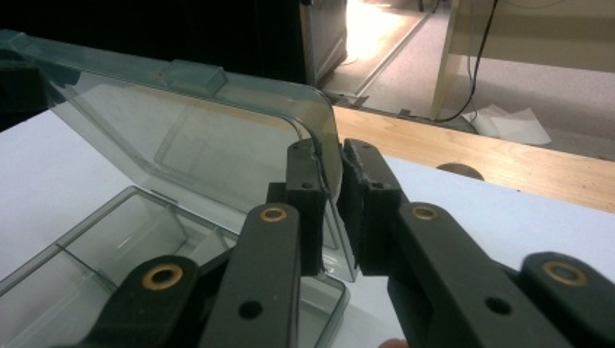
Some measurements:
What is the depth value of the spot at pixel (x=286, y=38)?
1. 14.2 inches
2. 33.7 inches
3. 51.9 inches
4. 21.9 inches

3

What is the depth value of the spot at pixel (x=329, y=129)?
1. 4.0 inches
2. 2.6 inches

1

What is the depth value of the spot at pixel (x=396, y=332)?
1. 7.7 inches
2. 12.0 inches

1

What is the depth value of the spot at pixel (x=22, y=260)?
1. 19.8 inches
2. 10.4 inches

2

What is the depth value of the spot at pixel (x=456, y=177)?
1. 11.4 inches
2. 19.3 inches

1

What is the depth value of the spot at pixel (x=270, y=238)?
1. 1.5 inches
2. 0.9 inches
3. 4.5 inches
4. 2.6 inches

4

